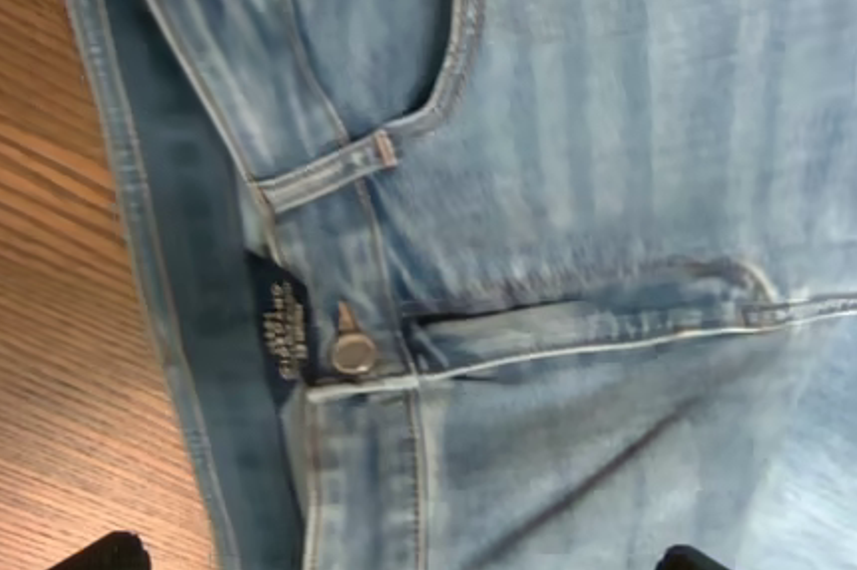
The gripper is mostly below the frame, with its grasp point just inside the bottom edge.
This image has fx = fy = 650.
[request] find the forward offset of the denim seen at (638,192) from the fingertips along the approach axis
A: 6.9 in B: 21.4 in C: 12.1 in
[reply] A
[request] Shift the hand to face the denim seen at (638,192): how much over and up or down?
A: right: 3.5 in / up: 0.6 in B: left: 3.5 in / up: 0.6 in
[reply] A
